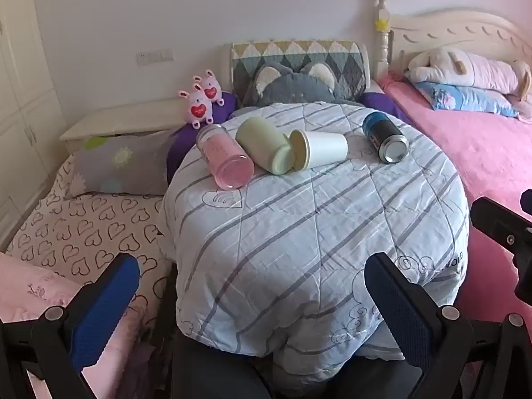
### Shove the white paper cup toward the pink jar: does it go right or left in this picture?
left

### If the white paper cup and the pink jar were swept rightward together in the camera's view, which of the white paper cup or the pink jar would be at the back, liable to be bumped from behind?
the pink jar

